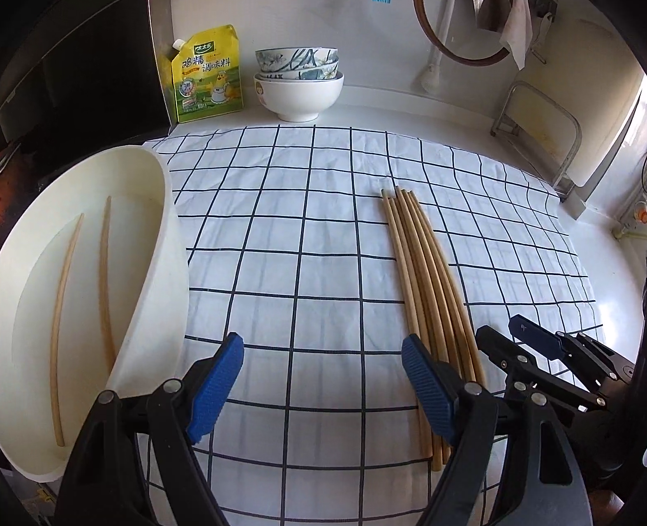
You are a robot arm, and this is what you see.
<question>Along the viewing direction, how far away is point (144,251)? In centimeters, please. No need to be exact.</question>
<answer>16</answer>
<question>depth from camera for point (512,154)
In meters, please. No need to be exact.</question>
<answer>0.38</answer>
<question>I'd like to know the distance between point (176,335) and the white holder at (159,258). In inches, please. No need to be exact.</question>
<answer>2</answer>
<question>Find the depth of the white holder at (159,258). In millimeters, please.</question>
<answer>97</answer>
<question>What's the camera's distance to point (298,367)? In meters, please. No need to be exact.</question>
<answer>0.15</answer>
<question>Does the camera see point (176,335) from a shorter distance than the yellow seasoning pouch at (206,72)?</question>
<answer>yes</answer>
